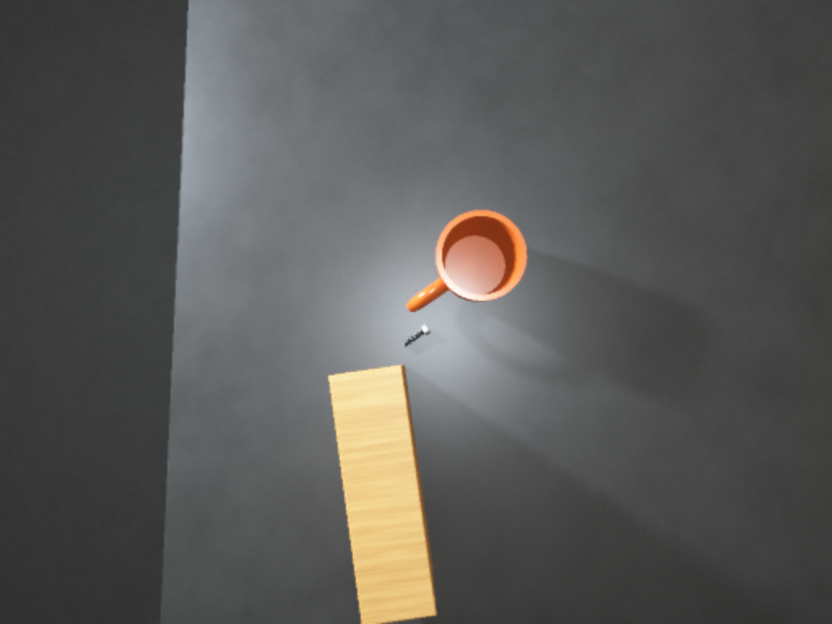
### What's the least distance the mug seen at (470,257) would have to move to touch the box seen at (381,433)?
4.5 cm

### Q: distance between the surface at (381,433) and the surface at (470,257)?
20.3 cm

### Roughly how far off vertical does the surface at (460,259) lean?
90°

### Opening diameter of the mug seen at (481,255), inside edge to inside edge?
6.3 cm

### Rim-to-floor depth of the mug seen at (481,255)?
6.3 cm

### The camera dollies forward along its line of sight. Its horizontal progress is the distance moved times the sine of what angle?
4°

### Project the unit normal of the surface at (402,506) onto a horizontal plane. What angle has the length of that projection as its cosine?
90°

